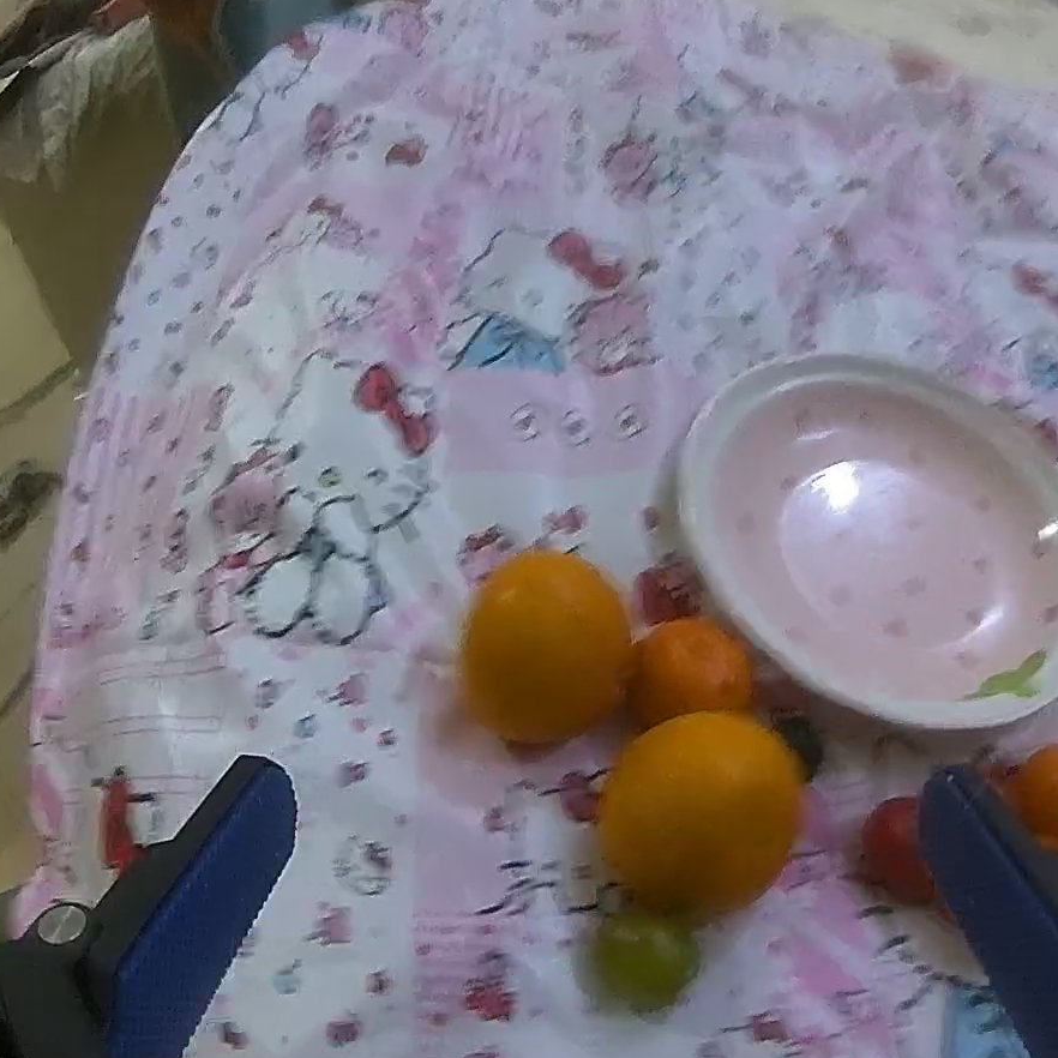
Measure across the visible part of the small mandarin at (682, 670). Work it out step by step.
True span: about 4.0 cm
Edge pixels: (634, 677), (750, 661)
Span in pixels = sqrt((750 - 634)^2 + (677 - 661)^2) = 117 px
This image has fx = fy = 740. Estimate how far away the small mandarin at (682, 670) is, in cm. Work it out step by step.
Distance = focal length * true span / span in pixels = 740 * 4.0 / 117 = 25.3 cm
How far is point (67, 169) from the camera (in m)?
0.521
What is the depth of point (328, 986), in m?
0.178
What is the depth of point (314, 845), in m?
0.203
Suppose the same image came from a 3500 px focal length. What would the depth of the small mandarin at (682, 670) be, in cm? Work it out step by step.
Distance = focal length * true span / span in pixels = 3500 * 4.0 / 117 = 119.7 cm
